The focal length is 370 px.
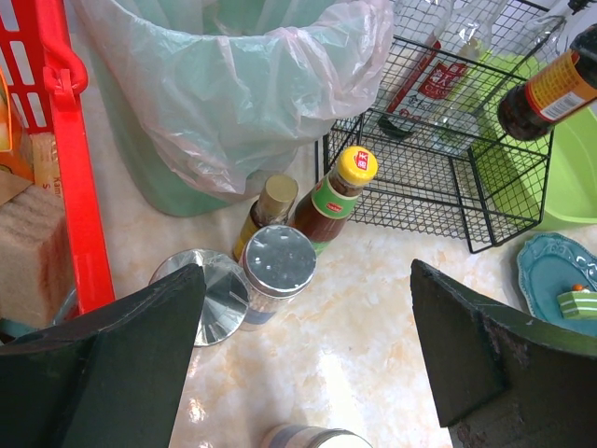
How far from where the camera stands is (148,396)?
0.321ft

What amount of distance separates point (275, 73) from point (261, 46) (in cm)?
1.8

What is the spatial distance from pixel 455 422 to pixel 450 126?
504 mm

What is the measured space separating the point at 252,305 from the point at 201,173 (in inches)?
4.63

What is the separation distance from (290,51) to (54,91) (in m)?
0.132

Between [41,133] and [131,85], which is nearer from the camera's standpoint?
[131,85]

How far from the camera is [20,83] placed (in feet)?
1.024

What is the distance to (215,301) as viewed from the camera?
0.248 meters

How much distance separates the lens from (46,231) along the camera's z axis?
231mm

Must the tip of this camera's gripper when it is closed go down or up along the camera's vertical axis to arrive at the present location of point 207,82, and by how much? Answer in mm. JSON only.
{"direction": "up", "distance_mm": 107}

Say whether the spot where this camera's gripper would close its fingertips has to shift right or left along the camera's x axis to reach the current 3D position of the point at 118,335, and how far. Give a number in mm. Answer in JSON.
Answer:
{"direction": "left", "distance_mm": 43}

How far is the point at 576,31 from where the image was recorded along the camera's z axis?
403 millimetres

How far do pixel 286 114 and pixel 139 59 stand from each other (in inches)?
3.77

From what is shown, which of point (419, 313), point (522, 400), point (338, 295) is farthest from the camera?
point (338, 295)

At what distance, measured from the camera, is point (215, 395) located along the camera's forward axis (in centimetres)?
36.0

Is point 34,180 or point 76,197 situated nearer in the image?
point 76,197

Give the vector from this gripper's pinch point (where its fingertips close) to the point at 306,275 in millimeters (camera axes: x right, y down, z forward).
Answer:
(1, 20, 134)

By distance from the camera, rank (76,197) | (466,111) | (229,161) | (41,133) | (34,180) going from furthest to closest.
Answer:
1. (466,111)
2. (41,133)
3. (34,180)
4. (229,161)
5. (76,197)

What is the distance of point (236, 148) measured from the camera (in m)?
0.282

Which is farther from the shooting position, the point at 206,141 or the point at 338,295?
the point at 338,295

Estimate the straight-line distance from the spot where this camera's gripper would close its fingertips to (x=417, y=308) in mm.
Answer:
46

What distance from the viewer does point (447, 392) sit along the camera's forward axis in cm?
10.9

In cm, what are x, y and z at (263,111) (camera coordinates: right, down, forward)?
(-2.7, -7.6, 24.3)

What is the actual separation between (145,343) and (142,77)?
7.17 inches

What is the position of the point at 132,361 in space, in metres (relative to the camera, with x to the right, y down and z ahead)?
(-0.042, 0.034, 0.089)

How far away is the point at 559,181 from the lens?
68.5cm

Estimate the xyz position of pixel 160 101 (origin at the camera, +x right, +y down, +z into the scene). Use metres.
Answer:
(-0.091, -0.079, 0.231)
